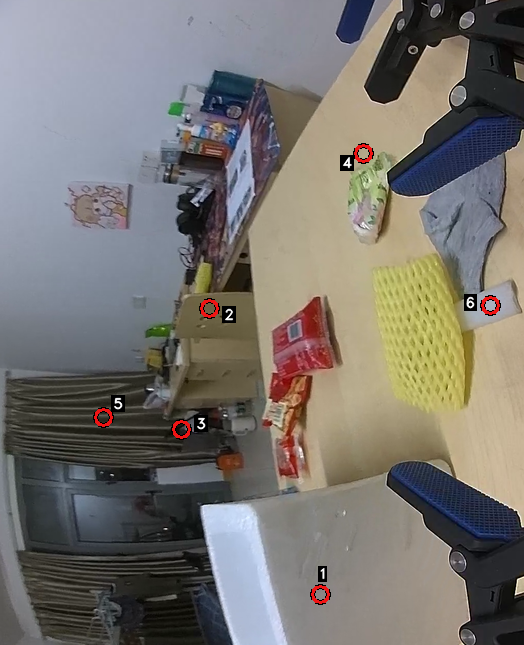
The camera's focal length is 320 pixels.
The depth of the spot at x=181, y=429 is 291cm.
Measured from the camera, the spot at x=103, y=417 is 316cm away.
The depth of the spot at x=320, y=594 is 12cm.
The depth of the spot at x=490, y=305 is 17cm.
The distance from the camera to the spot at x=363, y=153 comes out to 32cm.
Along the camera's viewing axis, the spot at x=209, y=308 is 102cm out.
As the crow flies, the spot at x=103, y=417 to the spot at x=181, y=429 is 105cm.
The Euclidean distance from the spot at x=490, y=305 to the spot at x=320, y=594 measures 20cm.
